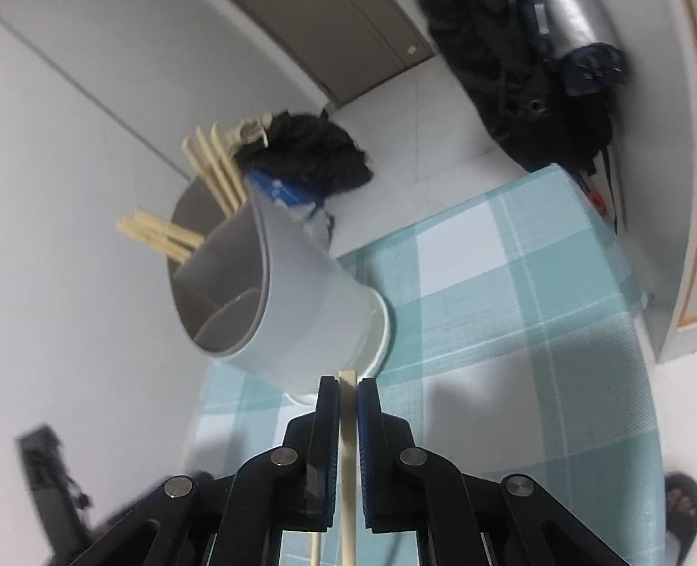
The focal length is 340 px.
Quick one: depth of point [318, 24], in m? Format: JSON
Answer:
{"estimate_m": 1.862}
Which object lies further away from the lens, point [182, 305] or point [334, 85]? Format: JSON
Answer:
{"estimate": "point [334, 85]"}
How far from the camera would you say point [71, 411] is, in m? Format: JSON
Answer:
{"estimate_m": 0.713}
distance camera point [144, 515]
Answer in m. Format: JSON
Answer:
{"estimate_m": 0.052}
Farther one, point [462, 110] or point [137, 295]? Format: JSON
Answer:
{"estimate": "point [462, 110]"}
